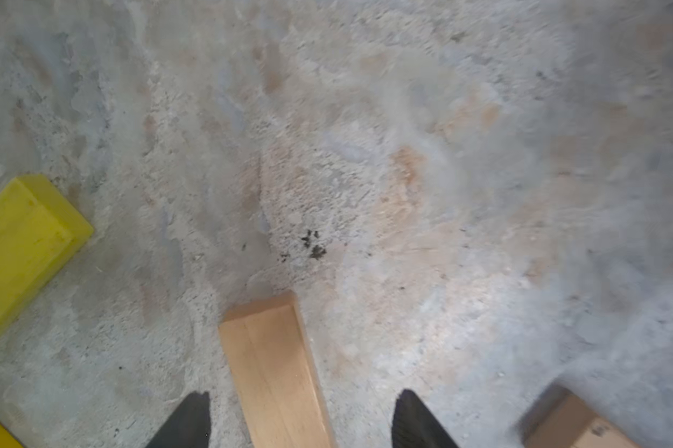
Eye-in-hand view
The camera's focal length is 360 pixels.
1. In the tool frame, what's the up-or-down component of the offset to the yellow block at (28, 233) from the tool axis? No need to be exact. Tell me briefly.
Just 22 millimeters up.
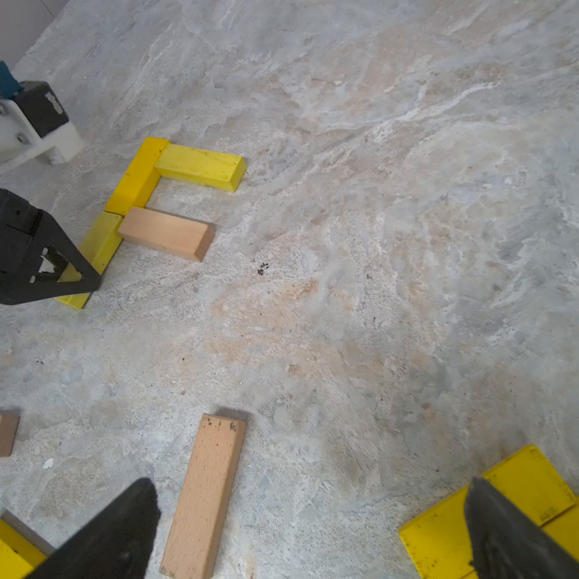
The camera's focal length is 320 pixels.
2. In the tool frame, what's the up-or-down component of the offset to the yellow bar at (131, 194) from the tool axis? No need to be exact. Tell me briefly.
Just 37 millimeters up.
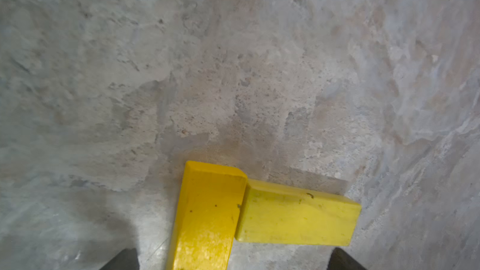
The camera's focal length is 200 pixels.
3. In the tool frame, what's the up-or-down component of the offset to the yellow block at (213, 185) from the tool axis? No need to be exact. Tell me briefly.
Just 29 millimeters up.
